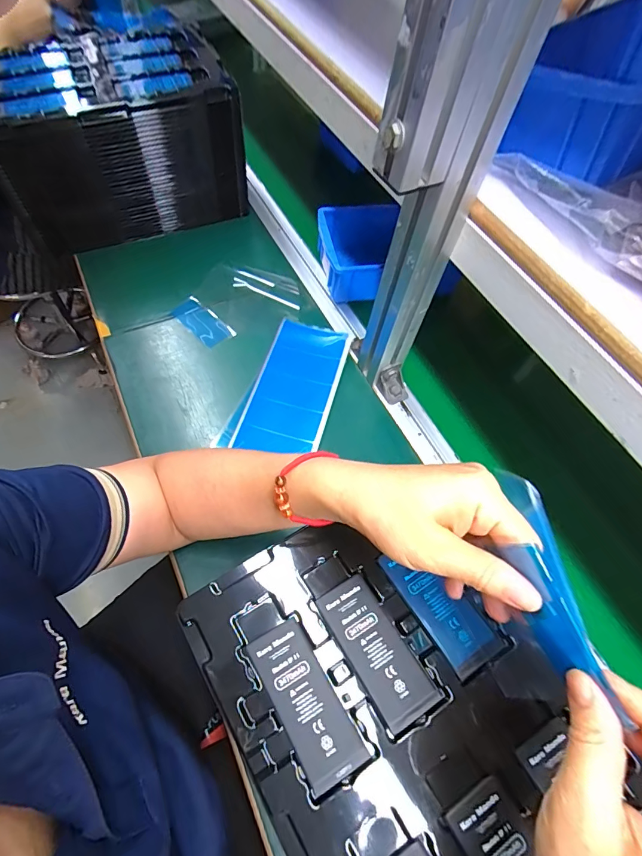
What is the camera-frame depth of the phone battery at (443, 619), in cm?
31.4
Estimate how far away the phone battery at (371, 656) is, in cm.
30.2
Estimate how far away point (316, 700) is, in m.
0.285
